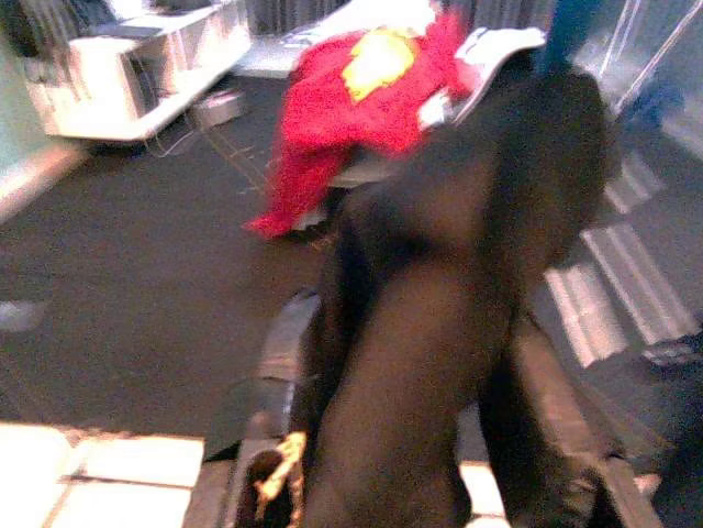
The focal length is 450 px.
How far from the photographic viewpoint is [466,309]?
0.064 m

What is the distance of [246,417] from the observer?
6.3 centimetres

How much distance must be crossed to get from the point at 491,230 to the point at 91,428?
1.013m

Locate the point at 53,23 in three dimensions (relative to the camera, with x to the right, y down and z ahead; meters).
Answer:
(-0.936, -0.736, 1.406)

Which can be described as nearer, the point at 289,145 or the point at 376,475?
the point at 376,475

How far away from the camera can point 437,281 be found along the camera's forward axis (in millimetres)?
65

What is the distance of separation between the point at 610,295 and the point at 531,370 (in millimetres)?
1269

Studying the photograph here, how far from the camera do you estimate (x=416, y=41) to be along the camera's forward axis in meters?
1.268

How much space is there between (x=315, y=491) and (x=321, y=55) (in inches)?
54.34

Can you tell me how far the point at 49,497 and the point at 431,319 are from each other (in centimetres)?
99.4

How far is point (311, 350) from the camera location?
0.076 meters

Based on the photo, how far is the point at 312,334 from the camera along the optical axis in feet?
0.259

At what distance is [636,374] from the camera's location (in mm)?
966

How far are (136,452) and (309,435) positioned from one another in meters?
0.948

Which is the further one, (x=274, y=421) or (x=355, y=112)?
(x=355, y=112)

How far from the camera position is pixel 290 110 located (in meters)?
1.088

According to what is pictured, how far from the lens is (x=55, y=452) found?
844 millimetres

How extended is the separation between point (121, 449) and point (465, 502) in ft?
3.133

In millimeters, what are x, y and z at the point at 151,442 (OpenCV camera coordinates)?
(-388, 359, 865)

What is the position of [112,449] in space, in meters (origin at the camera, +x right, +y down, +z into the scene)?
(-0.453, 0.364, 0.847)

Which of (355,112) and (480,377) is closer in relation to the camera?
(480,377)
